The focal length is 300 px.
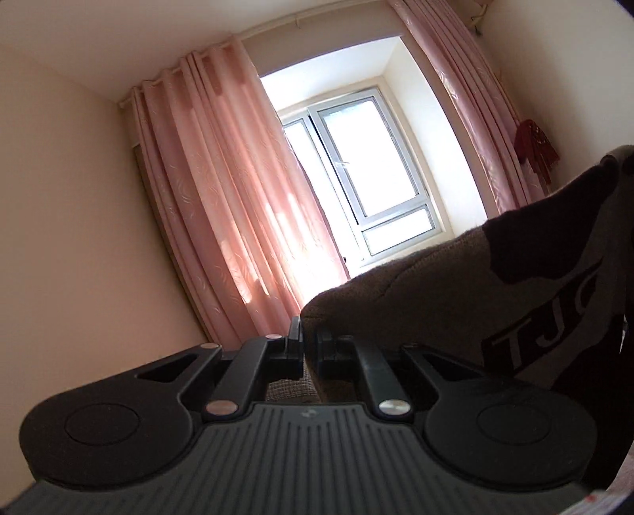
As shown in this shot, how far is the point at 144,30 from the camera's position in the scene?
120.6 centimetres

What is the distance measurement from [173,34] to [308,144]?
1.523 m

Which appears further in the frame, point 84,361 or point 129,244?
point 129,244

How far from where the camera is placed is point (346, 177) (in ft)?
8.478

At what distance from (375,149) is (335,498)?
2825 millimetres

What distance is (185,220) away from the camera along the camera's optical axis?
6.121 ft

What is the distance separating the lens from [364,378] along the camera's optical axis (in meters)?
0.075

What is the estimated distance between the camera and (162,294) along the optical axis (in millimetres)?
1683

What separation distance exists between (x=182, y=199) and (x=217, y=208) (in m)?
0.276

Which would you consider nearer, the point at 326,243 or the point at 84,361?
the point at 84,361

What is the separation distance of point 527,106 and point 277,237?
87.90 inches

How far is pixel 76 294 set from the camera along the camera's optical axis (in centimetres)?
98.6

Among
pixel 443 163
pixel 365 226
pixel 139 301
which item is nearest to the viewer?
pixel 139 301

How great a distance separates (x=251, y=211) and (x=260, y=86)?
0.887 m

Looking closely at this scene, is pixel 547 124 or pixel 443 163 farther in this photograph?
pixel 443 163

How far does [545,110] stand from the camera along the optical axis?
4.947 ft

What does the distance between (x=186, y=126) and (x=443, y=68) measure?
1.904 m

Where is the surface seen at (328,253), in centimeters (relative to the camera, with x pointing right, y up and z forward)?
(11.6, 0.6, 187.0)

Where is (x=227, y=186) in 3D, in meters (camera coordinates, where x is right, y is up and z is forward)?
(-0.529, 0.440, 1.836)

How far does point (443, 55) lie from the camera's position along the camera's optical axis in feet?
5.615

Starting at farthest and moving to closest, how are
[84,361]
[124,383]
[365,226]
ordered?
[365,226] > [84,361] > [124,383]

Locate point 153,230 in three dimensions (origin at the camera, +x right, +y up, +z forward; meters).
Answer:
(-1.092, 0.167, 1.875)

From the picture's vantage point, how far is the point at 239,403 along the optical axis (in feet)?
0.203
